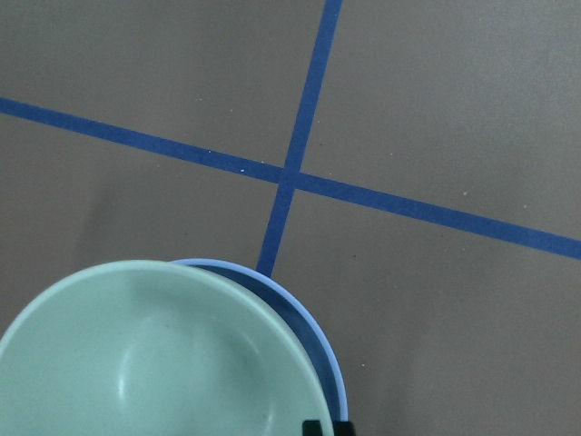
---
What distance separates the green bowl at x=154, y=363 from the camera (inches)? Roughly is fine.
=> 8 in
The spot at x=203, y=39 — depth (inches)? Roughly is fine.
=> 10 in
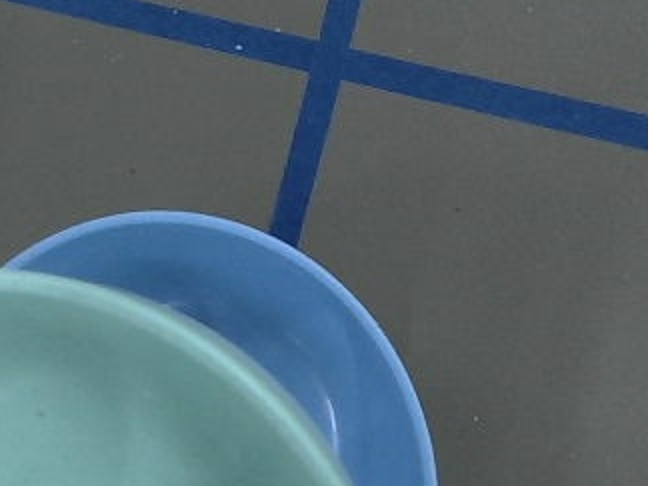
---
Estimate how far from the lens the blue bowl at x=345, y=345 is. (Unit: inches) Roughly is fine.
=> 10 in
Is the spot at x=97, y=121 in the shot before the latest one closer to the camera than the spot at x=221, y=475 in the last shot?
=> no
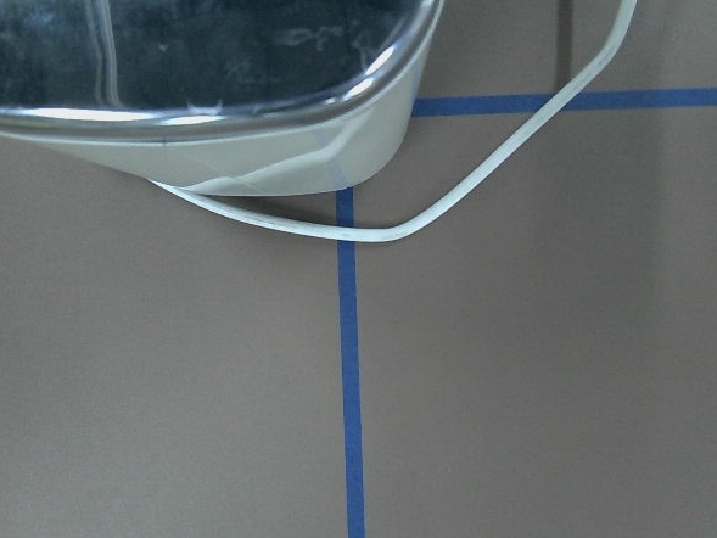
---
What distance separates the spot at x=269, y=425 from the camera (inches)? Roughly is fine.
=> 13 in
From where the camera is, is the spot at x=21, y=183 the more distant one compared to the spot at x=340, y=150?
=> yes
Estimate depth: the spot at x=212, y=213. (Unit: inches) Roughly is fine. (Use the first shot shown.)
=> 10 in
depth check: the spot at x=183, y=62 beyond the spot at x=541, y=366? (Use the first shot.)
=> yes
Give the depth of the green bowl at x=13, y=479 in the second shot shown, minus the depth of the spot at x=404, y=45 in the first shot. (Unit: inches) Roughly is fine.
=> -2 in
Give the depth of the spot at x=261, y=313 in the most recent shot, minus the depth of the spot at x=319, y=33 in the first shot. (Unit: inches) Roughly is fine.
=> 3 in
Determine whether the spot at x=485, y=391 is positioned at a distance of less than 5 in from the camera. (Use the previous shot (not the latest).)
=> no
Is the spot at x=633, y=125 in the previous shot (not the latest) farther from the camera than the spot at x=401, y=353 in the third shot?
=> no
